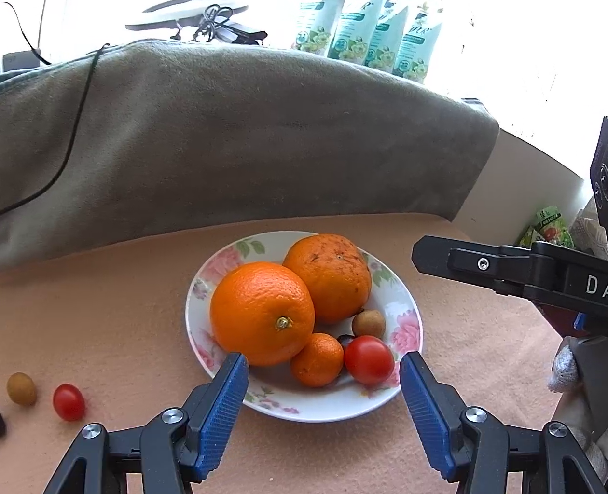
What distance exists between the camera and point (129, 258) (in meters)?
0.25

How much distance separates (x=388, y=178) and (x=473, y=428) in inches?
12.81

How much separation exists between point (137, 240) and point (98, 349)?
0.382 feet

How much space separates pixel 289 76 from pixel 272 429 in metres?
0.27

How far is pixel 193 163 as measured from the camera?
23.5 cm

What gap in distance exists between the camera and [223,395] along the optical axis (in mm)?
83

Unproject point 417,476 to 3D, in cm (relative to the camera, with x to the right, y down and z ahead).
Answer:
(7.2, 14.8, 13.9)

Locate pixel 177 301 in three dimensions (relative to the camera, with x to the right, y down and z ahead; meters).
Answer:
(-0.107, 0.043, 0.230)

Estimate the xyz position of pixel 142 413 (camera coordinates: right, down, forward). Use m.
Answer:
(-0.109, 0.105, 0.151)

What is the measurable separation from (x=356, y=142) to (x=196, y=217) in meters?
0.18

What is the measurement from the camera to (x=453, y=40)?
3.252 ft

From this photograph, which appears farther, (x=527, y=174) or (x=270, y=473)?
(x=527, y=174)

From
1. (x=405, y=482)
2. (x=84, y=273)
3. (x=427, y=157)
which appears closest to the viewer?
(x=405, y=482)

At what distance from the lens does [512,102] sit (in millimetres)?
1294

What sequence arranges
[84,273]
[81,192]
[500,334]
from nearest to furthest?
[81,192] < [84,273] < [500,334]

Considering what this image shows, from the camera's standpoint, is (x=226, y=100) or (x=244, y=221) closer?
(x=226, y=100)

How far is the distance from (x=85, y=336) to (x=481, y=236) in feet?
2.21

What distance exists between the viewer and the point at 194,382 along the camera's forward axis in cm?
17.9

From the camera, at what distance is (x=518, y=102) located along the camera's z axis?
1296 millimetres

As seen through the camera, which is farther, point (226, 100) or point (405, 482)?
point (226, 100)

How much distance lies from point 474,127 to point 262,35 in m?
0.29

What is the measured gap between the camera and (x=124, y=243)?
25.3 cm

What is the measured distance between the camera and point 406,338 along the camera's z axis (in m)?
0.21
